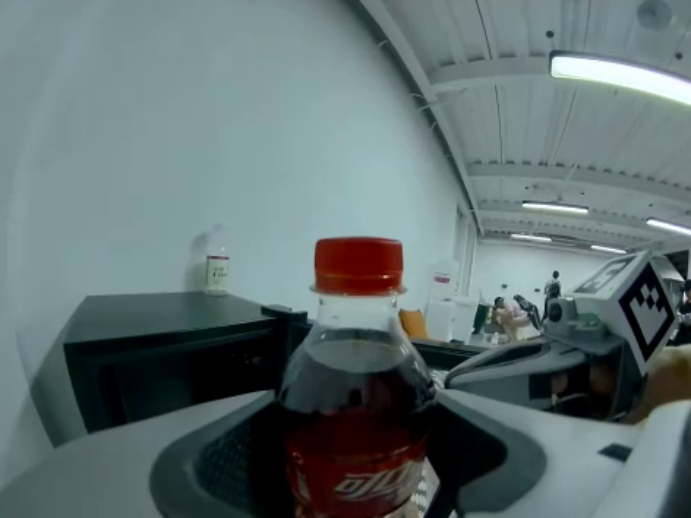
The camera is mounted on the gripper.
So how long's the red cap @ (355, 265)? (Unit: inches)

1.5 in

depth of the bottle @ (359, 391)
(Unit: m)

0.083 m

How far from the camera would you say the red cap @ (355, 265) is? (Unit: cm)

8.8 cm

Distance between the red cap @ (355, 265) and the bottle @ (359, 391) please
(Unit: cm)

5.0 cm

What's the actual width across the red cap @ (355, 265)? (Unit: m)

0.023 m

